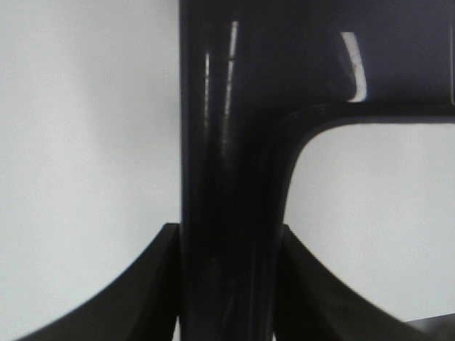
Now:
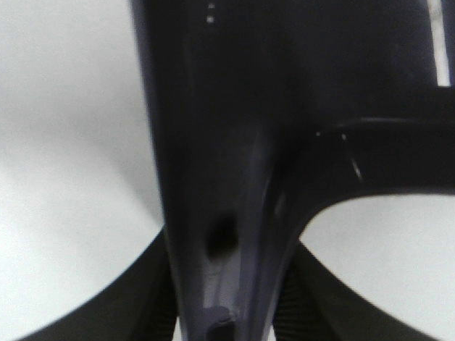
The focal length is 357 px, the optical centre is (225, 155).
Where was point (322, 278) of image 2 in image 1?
on the gripper
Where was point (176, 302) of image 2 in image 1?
on the gripper
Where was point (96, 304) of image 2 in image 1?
on the gripper
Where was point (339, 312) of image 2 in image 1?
on the gripper
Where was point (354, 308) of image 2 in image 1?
on the gripper
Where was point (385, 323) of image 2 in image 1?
on the gripper
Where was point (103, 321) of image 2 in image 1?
on the gripper
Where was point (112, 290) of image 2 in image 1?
on the gripper
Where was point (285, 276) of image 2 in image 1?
on the gripper
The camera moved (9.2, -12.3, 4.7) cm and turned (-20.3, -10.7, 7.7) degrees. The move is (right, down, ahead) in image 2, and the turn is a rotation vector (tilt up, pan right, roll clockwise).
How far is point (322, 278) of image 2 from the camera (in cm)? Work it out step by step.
Match in image 1: it moves with the camera, so can't triangulate
Depth ≈ 8.4 cm
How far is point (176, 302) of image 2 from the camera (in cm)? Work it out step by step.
Match in image 1: it moves with the camera, so can't triangulate
Depth ≈ 10.7 cm
